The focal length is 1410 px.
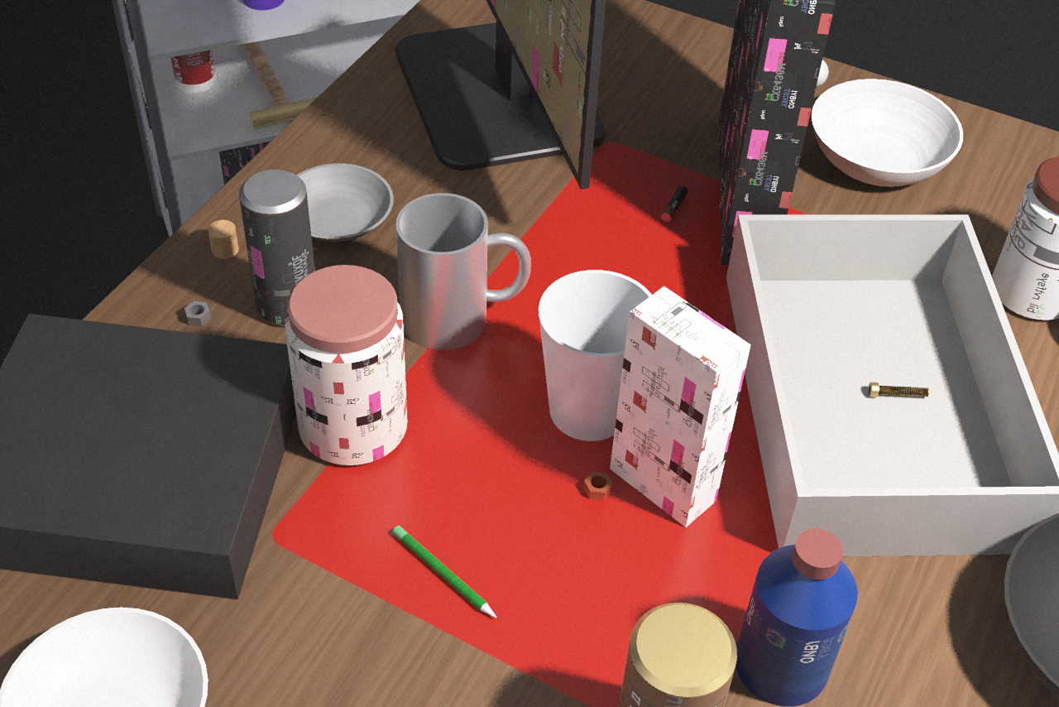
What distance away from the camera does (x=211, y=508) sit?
995mm

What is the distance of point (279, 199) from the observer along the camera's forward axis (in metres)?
1.10

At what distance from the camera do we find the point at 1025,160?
4.546 feet

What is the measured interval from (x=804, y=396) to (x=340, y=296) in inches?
15.63

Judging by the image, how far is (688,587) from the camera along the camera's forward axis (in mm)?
1031

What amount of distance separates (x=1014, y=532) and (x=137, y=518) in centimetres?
63.7

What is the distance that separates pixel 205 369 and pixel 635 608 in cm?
37.5

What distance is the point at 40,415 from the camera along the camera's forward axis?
1048 millimetres

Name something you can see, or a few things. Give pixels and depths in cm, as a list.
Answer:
- bowl (885, 132): 139.8 cm

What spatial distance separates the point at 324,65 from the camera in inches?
88.20

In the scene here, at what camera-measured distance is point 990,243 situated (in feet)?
4.26

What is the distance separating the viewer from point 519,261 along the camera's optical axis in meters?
1.16

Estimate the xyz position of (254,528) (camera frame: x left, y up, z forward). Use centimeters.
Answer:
(20.2, -12.9, 103.4)

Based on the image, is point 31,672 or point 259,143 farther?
point 259,143

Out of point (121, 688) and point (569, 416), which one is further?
point (569, 416)

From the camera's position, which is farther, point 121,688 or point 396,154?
point 396,154

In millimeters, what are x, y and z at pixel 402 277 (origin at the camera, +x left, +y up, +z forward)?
(104, 62, 1148)

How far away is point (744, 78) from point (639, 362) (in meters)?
0.34
